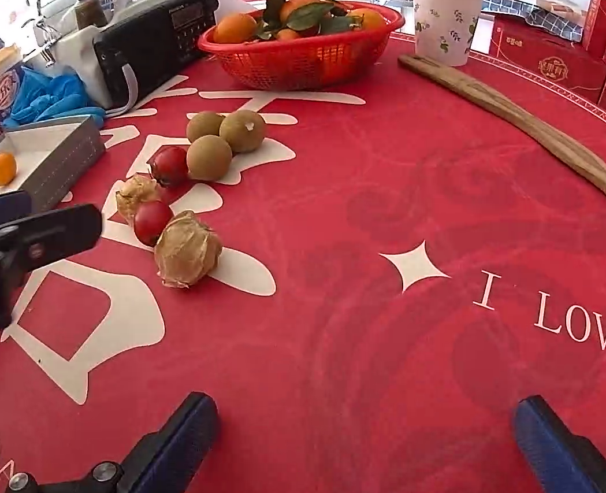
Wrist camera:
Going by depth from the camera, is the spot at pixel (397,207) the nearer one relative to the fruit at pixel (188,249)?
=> no
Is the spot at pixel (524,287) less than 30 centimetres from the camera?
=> yes
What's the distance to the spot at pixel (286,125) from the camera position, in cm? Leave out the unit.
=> 22.5
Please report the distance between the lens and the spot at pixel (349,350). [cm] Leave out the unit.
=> 12.0
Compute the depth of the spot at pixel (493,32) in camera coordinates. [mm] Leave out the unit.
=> 988
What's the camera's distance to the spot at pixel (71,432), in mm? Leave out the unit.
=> 111
